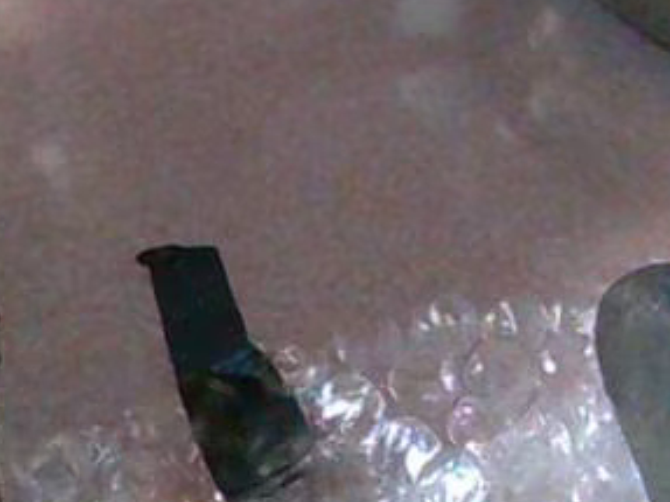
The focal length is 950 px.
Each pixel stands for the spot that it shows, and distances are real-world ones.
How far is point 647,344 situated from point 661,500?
0.58 inches

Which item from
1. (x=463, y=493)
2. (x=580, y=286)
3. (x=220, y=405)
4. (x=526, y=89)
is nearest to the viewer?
(x=463, y=493)

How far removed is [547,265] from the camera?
17.5 centimetres

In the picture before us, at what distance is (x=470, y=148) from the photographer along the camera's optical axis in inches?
7.72

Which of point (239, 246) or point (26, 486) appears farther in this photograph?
point (239, 246)

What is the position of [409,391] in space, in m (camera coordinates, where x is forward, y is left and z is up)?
(0.146, -0.011, -0.022)

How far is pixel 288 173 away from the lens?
19.2 cm

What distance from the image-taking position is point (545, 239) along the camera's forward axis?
0.18 meters

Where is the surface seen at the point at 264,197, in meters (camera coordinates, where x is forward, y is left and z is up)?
(0.188, 0.015, 0.011)

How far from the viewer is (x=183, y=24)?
22.6 centimetres

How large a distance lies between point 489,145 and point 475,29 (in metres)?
0.04

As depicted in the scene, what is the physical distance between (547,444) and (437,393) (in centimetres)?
1.9

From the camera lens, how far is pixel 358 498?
13.0cm

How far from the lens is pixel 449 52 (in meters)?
0.22

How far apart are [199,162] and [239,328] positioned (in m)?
0.04

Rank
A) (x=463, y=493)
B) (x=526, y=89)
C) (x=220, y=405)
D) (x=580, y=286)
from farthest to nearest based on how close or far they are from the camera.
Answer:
(x=526, y=89)
(x=580, y=286)
(x=220, y=405)
(x=463, y=493)

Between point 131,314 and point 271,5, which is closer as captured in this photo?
point 131,314

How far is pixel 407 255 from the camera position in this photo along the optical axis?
0.18 m

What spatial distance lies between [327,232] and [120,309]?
1.66 inches

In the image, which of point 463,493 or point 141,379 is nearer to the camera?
point 463,493

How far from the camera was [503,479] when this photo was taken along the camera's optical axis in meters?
0.13

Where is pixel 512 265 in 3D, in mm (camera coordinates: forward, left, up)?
(176, -32, -3)

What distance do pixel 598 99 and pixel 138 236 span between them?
0.10 meters
